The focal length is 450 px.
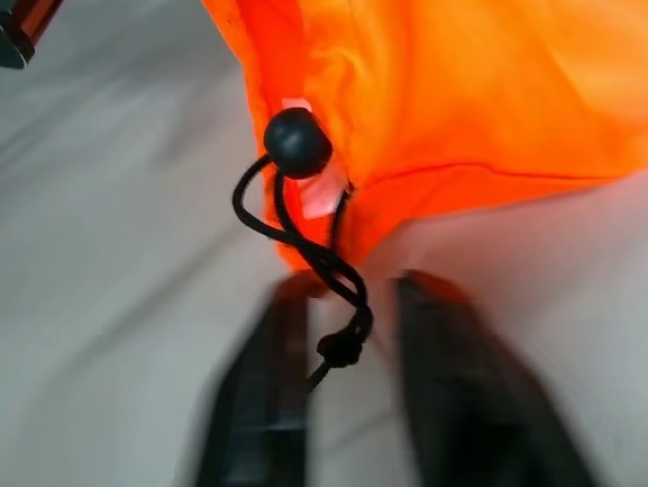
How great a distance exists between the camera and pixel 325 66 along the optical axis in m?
0.09

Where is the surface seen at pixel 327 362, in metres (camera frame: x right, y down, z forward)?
(0.001, 0.025, 0.093)

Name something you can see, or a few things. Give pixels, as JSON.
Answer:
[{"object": "black cord", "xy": [339, 276]}]

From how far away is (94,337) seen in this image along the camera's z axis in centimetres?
14.2

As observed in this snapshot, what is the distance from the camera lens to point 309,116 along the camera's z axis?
0.281ft

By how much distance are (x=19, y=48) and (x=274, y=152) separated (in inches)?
3.15

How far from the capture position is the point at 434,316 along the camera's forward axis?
0.260 ft

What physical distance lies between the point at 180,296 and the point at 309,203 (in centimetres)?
7.1

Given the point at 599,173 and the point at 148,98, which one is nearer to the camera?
the point at 599,173

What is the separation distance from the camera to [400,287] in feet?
0.28

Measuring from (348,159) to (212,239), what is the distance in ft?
0.26

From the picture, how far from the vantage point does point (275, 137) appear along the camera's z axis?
0.280 ft

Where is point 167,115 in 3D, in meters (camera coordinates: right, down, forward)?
(-0.067, -0.055, 0.187)

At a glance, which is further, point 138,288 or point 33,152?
point 33,152

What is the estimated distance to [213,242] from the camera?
152mm

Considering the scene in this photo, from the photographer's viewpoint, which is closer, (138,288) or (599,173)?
(599,173)

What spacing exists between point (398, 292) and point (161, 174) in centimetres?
12.3

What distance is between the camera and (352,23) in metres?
0.09
